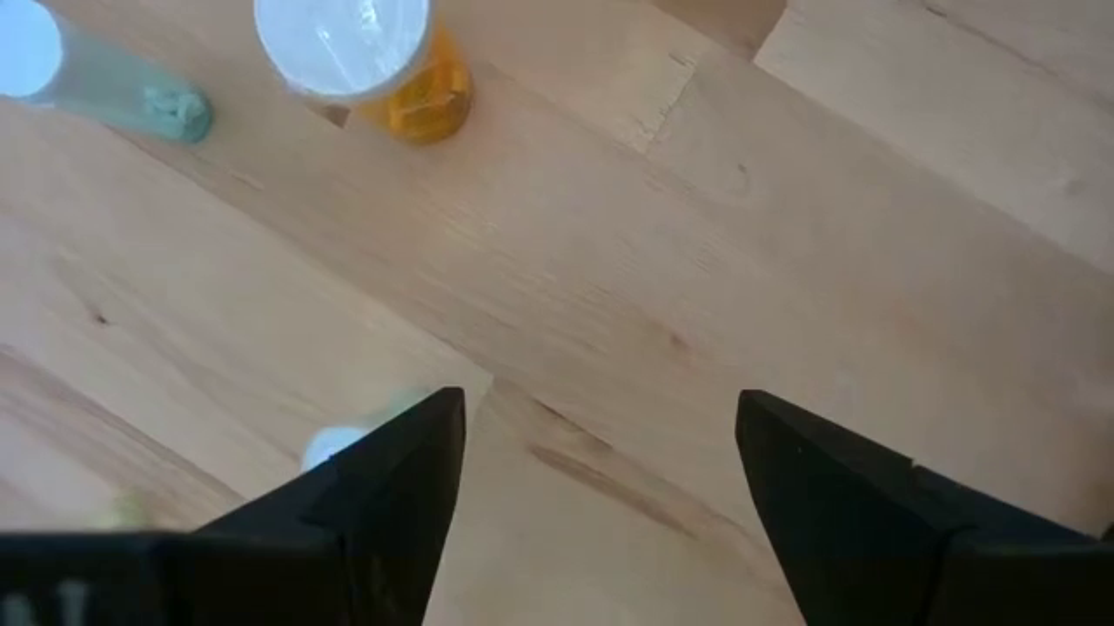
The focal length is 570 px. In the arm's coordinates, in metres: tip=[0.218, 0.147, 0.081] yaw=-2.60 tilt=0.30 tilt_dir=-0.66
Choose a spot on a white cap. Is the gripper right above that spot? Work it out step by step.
White cap: at (345, 46)
Where the gripper would land: (614, 344)
Offset right in the picture ~ -0.065 m
Offset up in the picture ~ 0.082 m
Picture right, in the arm's axes = (cos(yaw), sin(yaw)) = (cos(-2.60), sin(-2.60)) = (-0.857, -0.516)
Picture up, in the arm's axes = (-sin(yaw), cos(yaw)) = (0.516, -0.857)
Move = offset right * picture right + offset up * picture up = -0.065 * (-0.857, -0.516) + 0.082 * (0.516, -0.857) = (0.098, -0.037) m
New position = tip + move = (0.218, 0.147) + (0.098, -0.037) = (0.316, 0.110) m
Length of the move = sqrt(0.098**2 + (-0.037)**2) = 0.105 m
Lined up (within 0.02 m)? 0.105 >= 0.02, so no
